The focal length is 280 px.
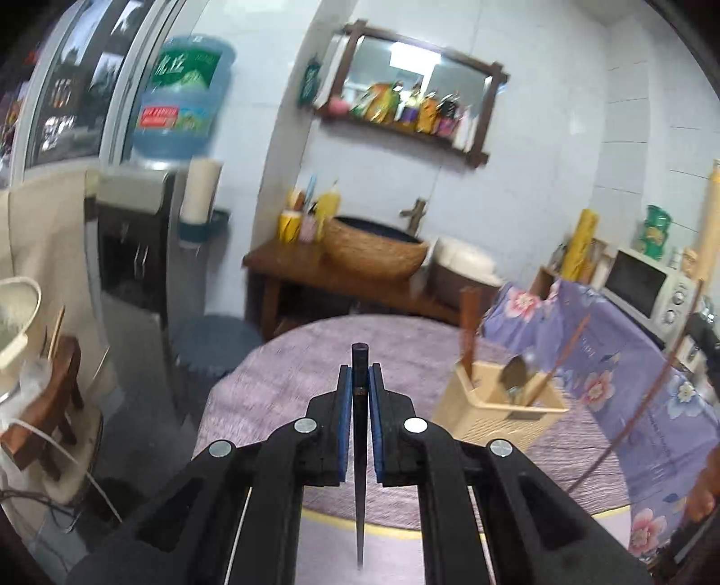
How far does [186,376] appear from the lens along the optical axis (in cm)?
70.8

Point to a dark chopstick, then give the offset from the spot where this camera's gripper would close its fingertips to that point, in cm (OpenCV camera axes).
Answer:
[360,450], offset (0.0, 3.5, -1.4)

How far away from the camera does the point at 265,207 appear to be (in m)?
0.88

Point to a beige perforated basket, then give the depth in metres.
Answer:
(491,419), 0.228 metres

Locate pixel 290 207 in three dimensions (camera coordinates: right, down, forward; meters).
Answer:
(-0.304, -0.410, 1.119)

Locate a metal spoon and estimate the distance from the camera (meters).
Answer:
[518,374], 0.279 meters

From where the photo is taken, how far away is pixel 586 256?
0.98 m

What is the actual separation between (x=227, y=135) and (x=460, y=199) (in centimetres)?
98.6

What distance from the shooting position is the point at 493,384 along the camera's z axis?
0.29 m

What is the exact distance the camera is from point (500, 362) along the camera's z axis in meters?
0.60

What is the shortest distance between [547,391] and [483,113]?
1.20 metres

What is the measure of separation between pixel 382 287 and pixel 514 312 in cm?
46.1

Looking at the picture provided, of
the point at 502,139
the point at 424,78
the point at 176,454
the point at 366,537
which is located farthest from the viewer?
the point at 502,139

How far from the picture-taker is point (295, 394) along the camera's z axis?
0.38 meters

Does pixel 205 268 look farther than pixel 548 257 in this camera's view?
No

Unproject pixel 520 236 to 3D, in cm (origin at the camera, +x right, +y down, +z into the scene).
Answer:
(79.6, -33.0, 118.5)

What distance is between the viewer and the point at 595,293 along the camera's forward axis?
83.4cm

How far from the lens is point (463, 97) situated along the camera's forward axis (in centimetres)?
93.9

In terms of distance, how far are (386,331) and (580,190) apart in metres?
1.38

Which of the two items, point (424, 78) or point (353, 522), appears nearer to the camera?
point (353, 522)
